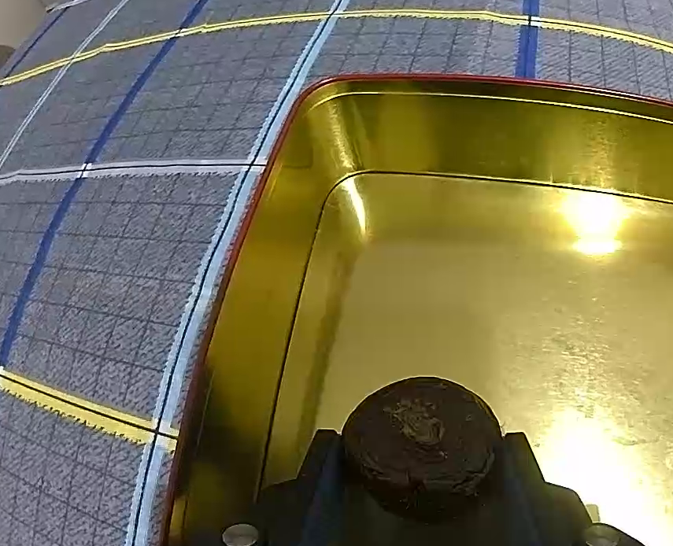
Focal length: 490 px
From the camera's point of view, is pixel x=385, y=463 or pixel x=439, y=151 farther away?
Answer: Pixel x=439, y=151
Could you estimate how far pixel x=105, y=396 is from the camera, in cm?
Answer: 16.2 centimeters
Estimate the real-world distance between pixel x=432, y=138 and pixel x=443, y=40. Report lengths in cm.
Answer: 9.4 centimeters
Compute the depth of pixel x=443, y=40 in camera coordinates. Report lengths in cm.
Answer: 20.9 centimeters
